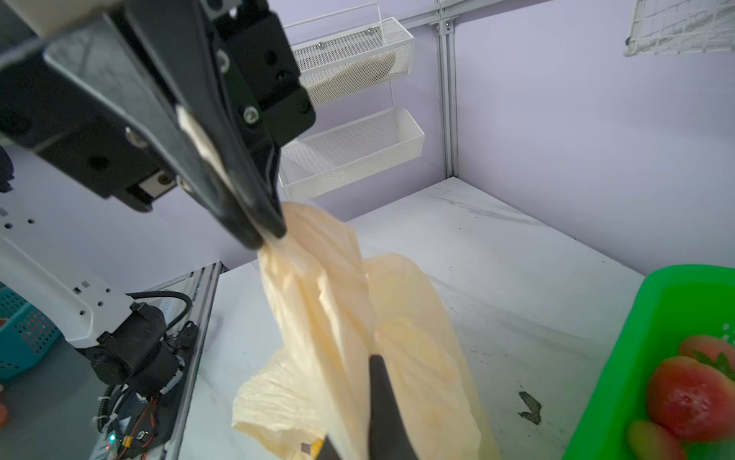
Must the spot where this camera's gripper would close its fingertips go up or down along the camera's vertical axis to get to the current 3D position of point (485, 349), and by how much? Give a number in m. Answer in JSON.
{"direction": "down", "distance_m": 0.115}

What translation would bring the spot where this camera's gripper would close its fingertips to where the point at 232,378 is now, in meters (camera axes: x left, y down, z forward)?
(0.210, 0.186, 0.323)

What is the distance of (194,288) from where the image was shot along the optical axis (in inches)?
25.36

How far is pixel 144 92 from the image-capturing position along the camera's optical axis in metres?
0.068

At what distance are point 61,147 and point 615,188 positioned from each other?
0.594 metres

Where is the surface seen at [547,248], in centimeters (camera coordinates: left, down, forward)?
(-33.9, 4.4, 47.5)

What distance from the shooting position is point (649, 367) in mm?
259

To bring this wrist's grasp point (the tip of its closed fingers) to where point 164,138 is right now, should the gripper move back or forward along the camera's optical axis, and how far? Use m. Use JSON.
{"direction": "back", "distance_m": 0.029}

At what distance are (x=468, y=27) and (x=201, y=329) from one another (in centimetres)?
83.4

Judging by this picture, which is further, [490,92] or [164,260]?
[164,260]

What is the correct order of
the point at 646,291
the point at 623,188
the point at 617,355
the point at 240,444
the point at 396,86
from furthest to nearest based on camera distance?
1. the point at 396,86
2. the point at 623,188
3. the point at 240,444
4. the point at 646,291
5. the point at 617,355

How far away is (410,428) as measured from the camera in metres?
0.140

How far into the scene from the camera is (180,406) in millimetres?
396

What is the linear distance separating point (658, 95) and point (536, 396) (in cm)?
38.5

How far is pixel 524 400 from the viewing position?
0.305 meters

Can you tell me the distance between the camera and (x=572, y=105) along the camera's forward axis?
0.426 metres

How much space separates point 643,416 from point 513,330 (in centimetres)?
13.6

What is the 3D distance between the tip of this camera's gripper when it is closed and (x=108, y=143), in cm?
12.6

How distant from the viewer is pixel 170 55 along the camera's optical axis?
71 millimetres

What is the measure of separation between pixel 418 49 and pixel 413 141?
0.805 feet

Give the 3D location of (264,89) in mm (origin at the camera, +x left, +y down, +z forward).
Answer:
(48, -60, 125)

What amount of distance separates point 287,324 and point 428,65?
73.9cm

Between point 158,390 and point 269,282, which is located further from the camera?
point 158,390

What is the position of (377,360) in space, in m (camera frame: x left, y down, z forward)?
(-0.005, 0.044, 0.089)

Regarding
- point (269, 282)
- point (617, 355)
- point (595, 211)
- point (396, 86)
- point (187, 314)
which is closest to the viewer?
point (269, 282)

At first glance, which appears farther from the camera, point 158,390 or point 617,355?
point 158,390

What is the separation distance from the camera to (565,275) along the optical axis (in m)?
0.422
